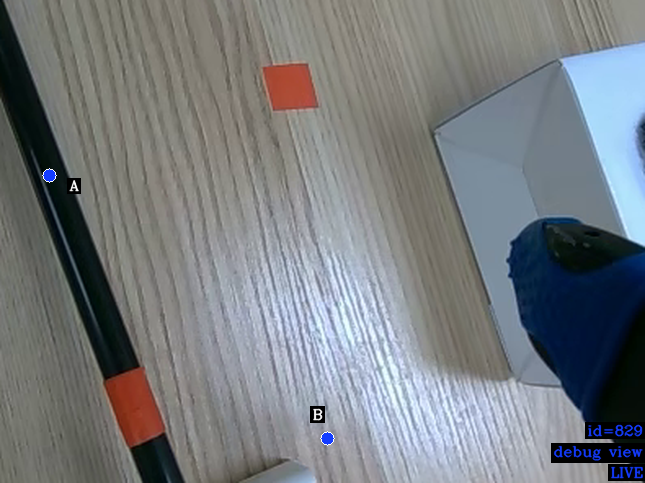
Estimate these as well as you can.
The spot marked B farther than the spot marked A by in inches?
1.6 in
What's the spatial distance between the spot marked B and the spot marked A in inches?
5.3 in
